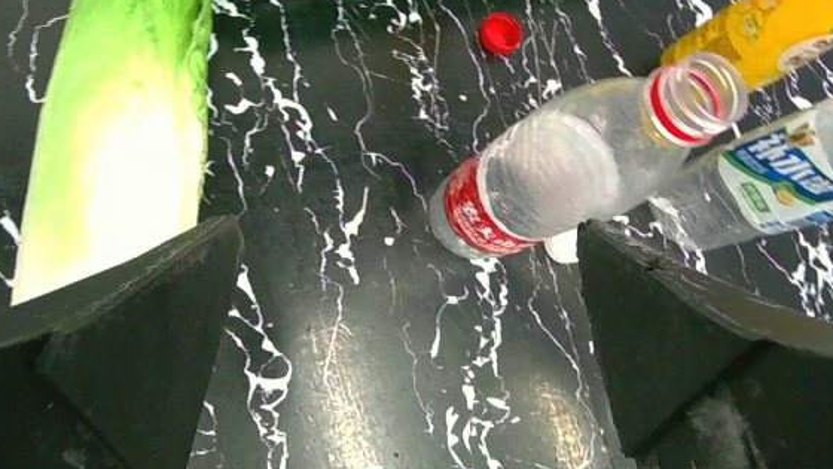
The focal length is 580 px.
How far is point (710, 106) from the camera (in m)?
0.21
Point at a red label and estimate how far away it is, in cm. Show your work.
Position in the image: (472, 221)
Endpoints: (453, 174), (506, 253)
Size in the image = sqrt((506 - 453)**2 + (253 - 174)**2) = 95 px
True size ~ 5.7 cm
Depth = focal length * true size / size in the image = 580 * 5.7 / 95 = 34.8 cm
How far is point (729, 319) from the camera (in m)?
0.08
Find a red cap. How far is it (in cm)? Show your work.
Position in the image: (502, 32)
Endpoints: (482, 24), (519, 42)
Size in the image = sqrt((519 - 482)**2 + (42 - 24)**2) = 41 px
True size ~ 3.4 cm
Depth = focal length * true size / size in the image = 580 * 3.4 / 41 = 48.1 cm
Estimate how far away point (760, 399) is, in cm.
7.3
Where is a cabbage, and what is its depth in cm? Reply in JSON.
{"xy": [118, 166], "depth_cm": 27.7}
